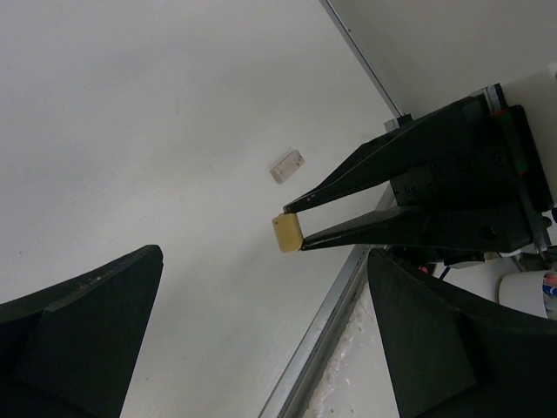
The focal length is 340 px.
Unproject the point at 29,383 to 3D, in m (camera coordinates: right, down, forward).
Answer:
(-0.052, 0.036, 0.071)

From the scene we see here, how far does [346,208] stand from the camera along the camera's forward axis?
0.507 m

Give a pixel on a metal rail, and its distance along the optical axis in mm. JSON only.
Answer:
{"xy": [335, 297], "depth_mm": 452}

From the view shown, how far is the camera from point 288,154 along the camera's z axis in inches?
17.97

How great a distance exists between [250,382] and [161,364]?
0.099 metres

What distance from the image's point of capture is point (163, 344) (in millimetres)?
308

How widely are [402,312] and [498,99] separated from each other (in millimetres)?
109

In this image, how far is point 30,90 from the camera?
0.944 ft

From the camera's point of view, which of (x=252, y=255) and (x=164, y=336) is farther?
(x=252, y=255)

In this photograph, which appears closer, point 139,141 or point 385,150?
point 385,150

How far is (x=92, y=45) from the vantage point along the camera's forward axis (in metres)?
0.328

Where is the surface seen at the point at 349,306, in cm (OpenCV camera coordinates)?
(10.2, 12.7, 46.6)

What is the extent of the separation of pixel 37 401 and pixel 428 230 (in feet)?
0.563

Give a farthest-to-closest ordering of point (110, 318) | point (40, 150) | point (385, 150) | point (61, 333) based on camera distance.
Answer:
point (40, 150)
point (385, 150)
point (110, 318)
point (61, 333)

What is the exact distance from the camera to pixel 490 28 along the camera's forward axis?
23.18 inches

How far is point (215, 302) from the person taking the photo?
0.348m

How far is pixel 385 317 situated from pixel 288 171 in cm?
32.8

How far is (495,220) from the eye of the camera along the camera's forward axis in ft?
0.489
